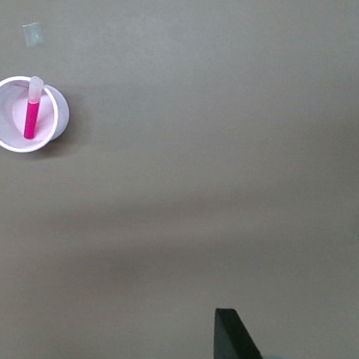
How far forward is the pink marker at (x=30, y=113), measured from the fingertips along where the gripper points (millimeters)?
About 355 millimeters
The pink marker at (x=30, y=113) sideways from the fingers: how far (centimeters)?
10.7 centimeters to the left
